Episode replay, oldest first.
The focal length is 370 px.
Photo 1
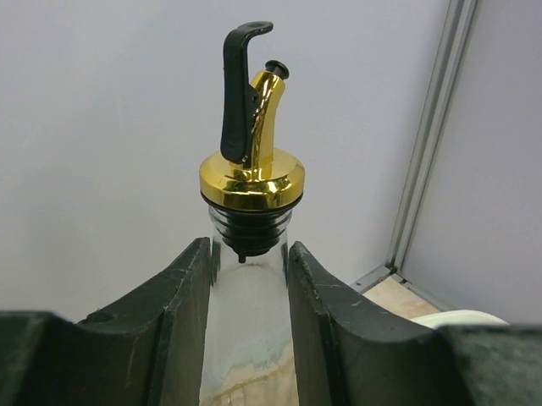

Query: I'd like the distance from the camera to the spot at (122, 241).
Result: 374 millimeters
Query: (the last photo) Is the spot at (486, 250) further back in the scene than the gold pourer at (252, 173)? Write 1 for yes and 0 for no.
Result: 1
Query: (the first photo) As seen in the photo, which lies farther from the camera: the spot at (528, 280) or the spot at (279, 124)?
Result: The spot at (528, 280)
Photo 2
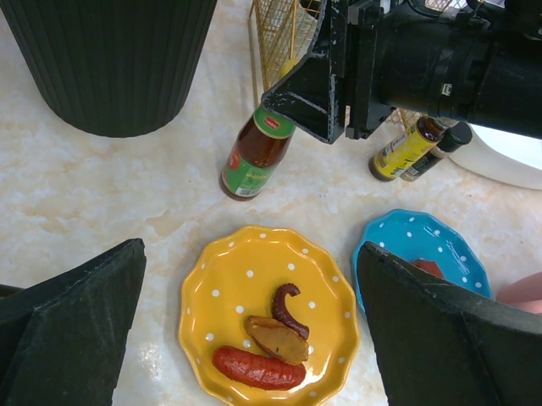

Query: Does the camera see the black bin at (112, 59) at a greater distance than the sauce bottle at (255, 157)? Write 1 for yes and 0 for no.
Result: 0
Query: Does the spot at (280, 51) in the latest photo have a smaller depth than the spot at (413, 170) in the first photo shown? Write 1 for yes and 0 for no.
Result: 1
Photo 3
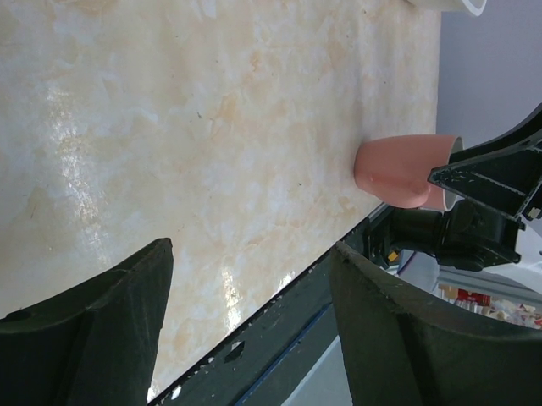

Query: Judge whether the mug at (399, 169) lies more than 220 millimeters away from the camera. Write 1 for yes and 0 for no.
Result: 1
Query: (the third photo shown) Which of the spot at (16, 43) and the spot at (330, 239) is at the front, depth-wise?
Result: The spot at (16, 43)
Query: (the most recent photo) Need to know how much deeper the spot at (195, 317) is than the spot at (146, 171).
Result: 50 millimeters
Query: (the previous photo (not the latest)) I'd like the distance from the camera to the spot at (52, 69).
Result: 326 millimeters
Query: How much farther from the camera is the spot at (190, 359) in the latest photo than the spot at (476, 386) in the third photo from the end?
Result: 235 millimeters
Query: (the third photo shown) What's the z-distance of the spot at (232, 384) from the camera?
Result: 307 millimeters
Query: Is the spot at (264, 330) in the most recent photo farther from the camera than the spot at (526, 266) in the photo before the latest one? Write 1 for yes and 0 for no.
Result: 0
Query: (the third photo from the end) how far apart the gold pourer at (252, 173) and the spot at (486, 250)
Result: 651 millimeters
